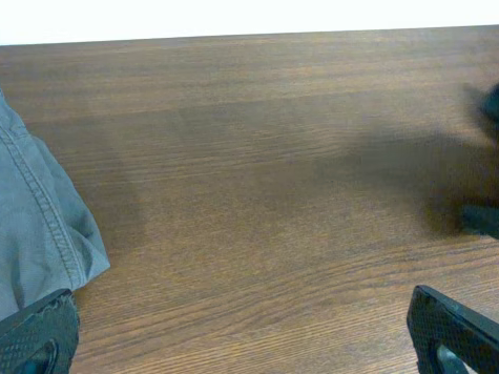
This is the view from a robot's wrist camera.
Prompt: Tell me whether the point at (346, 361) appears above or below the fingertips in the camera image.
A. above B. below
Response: B. below

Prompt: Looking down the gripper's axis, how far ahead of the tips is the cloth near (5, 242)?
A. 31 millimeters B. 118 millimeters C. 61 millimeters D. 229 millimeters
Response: B. 118 millimeters

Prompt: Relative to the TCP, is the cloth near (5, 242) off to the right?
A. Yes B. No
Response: B. No

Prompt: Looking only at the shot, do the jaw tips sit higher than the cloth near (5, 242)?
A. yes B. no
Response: B. no

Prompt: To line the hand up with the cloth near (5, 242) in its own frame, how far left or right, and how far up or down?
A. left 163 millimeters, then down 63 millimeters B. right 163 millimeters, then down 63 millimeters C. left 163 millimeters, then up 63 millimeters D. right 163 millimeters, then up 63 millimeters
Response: A. left 163 millimeters, then down 63 millimeters

